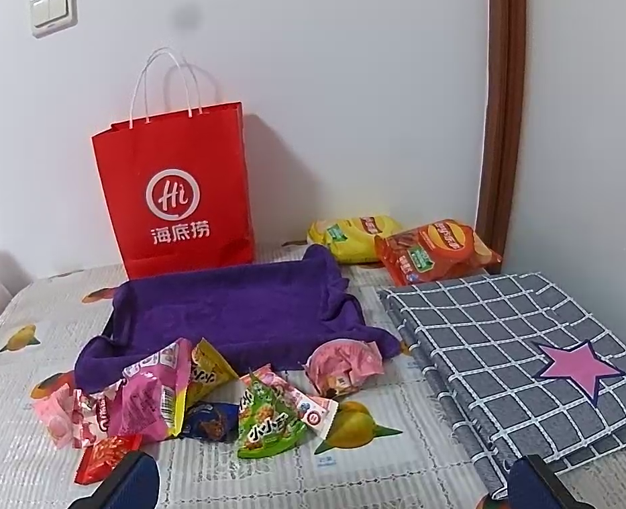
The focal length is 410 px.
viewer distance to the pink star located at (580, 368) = 38.1 cm.
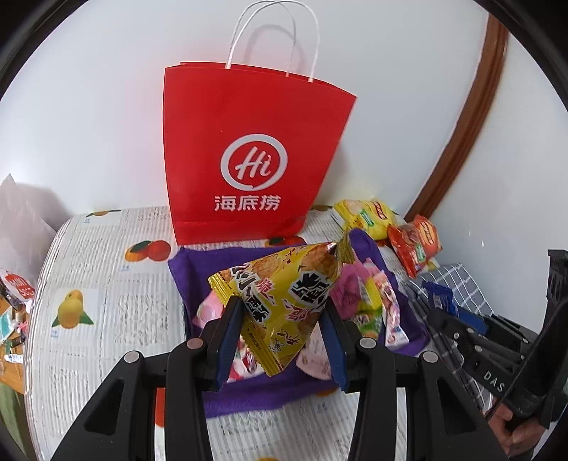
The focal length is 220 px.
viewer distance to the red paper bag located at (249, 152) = 24.2 cm.
